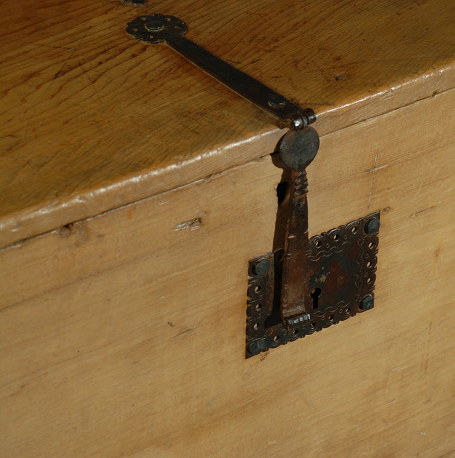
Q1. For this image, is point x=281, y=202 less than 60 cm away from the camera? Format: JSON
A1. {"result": false}

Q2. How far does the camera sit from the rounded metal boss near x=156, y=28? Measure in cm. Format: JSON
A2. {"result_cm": 119.2}

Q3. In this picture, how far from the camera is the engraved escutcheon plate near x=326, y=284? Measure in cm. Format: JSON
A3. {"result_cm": 116.7}

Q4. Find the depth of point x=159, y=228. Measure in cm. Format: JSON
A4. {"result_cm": 103.9}

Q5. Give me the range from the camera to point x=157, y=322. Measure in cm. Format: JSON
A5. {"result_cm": 108.2}

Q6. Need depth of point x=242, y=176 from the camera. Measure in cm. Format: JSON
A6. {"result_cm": 105.9}

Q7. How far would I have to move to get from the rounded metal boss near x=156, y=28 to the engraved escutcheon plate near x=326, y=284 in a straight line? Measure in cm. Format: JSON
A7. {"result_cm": 29.6}

